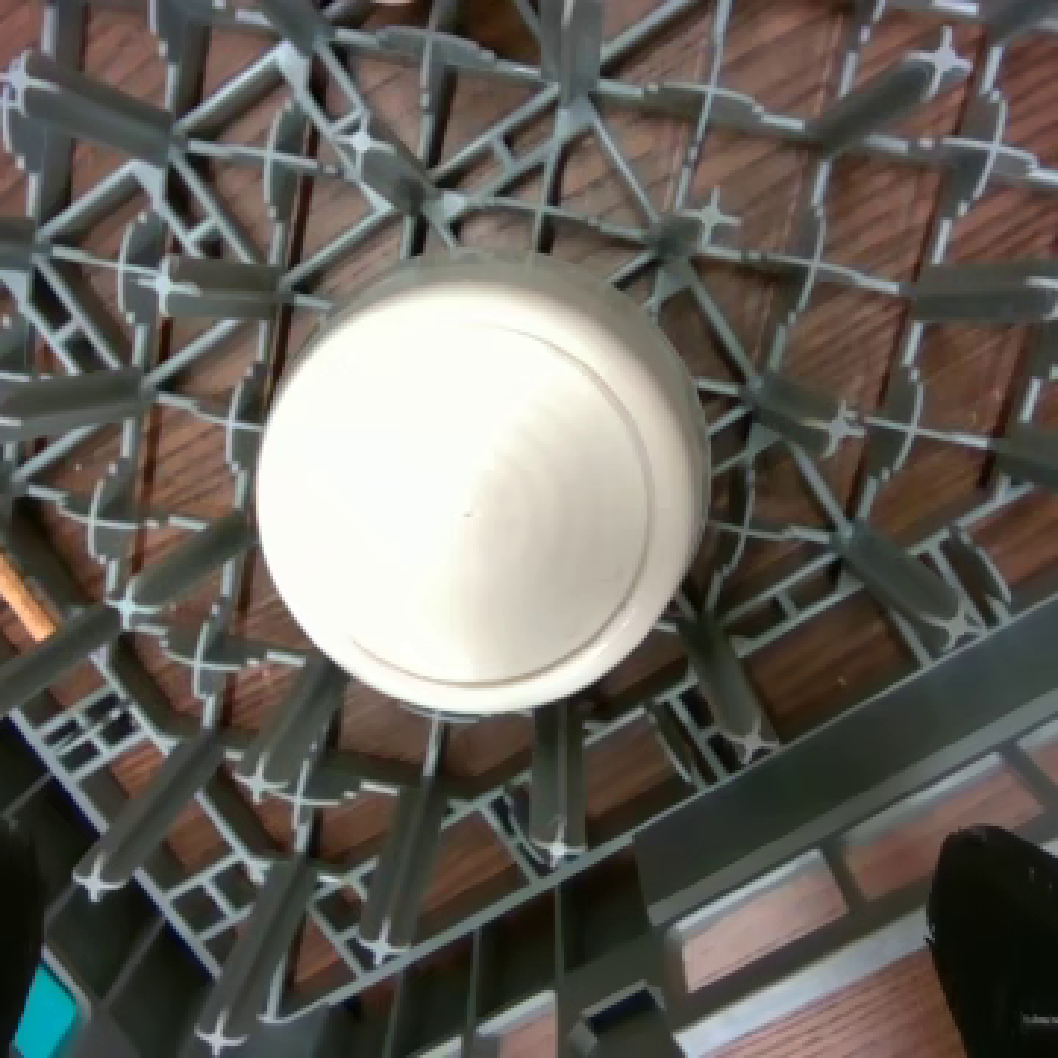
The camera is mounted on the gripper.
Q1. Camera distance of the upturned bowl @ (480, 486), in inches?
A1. Roughly 8.0 inches.

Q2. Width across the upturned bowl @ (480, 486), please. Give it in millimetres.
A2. Roughly 99 millimetres.

